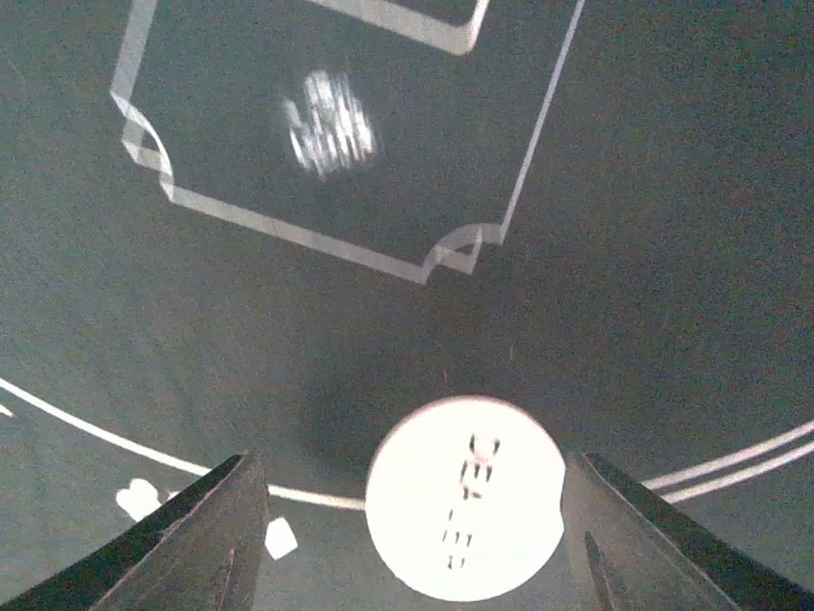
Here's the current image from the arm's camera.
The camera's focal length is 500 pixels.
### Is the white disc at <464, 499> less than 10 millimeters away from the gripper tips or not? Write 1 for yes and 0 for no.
0

